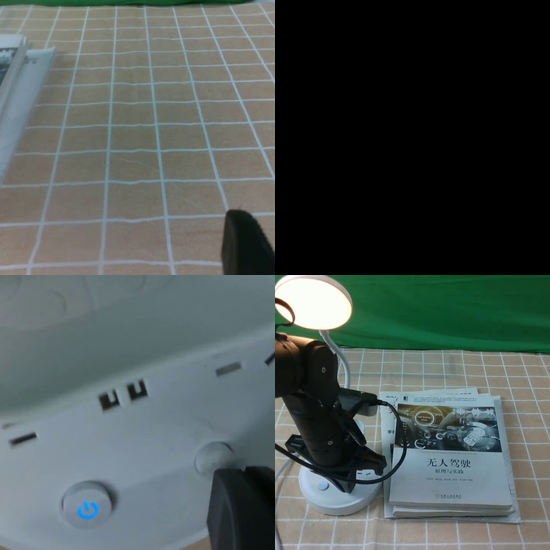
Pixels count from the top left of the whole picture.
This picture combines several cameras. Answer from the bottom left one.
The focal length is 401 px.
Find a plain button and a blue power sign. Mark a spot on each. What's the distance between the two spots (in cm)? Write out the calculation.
Plain button: pixel (211, 456), depth ~ 12.5 cm
Blue power sign: pixel (88, 506), depth ~ 12.1 cm
Gap across the image ~ 4.1 cm
Depth gap = 12.5 - 12.1 = 0.4 cm
Total distance = sqrt(gap across the image**2 + depth gap**2) = sqrt(4.1**2 + 0.4**2) = 4.1 cm
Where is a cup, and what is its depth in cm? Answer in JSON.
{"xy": [72, 321], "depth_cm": 10.6}
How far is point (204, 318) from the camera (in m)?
0.071
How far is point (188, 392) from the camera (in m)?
0.118
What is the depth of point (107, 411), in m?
0.115
